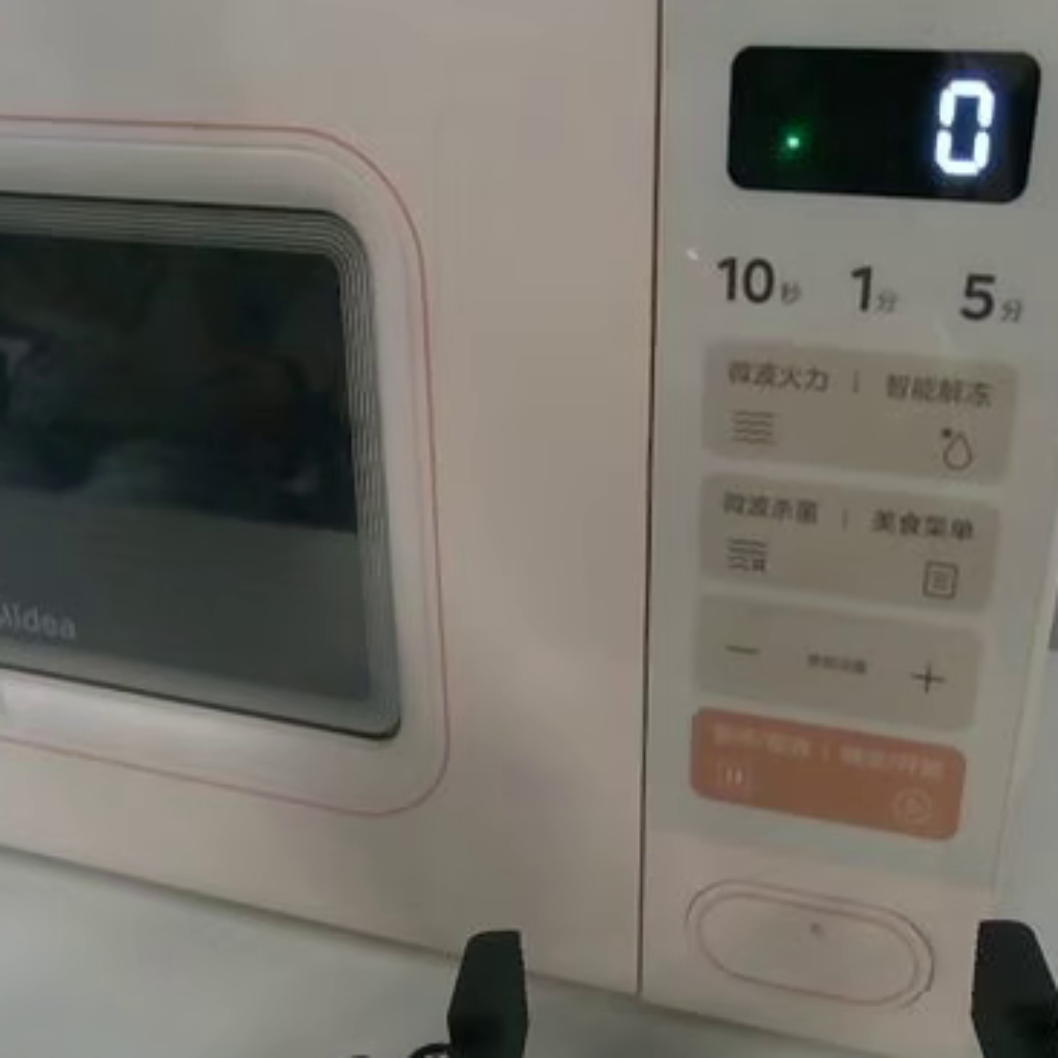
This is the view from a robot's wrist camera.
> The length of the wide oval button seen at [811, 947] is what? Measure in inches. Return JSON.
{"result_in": 2}
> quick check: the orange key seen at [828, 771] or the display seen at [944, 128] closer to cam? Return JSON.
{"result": "display"}
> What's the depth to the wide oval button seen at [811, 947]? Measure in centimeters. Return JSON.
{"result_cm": 26}
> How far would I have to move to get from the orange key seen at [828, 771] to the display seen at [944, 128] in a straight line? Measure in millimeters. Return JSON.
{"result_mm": 129}
